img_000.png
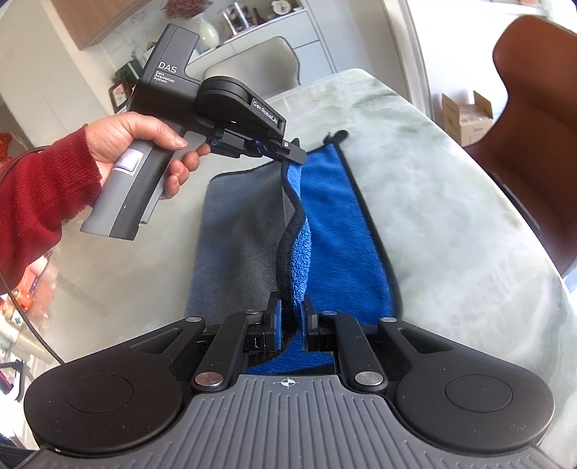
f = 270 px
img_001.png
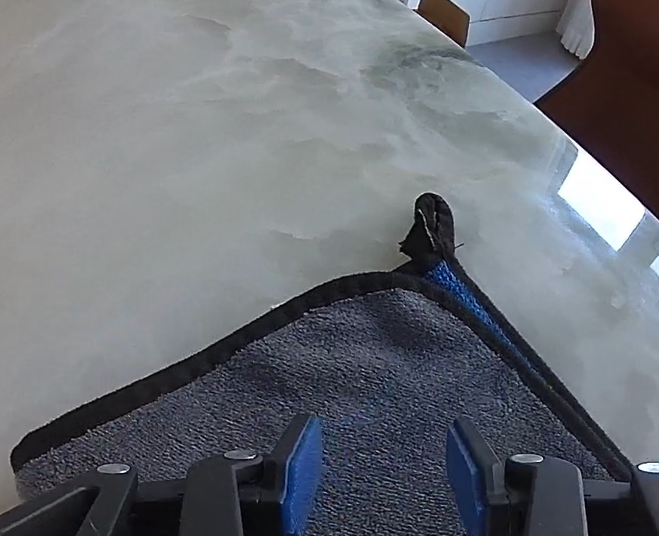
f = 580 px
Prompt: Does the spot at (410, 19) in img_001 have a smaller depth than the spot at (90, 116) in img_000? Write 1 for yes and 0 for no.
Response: 1

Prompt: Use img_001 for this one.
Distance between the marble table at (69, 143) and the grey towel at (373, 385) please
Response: Around 19.5 centimetres

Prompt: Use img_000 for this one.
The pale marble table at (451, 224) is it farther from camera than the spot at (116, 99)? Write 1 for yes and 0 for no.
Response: 0

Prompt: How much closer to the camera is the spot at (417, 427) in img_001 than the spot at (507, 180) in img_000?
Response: 33.4 centimetres

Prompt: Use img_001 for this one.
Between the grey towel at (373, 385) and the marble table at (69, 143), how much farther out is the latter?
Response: Around 7.3 centimetres

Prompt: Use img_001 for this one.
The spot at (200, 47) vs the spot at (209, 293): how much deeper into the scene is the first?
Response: Around 10.7 centimetres

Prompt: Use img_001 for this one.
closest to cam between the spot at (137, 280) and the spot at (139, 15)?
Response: The spot at (137, 280)

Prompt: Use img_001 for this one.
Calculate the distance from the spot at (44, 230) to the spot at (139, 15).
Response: Around 19.3 centimetres

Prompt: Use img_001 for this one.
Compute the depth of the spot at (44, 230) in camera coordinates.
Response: Around 23.8 centimetres

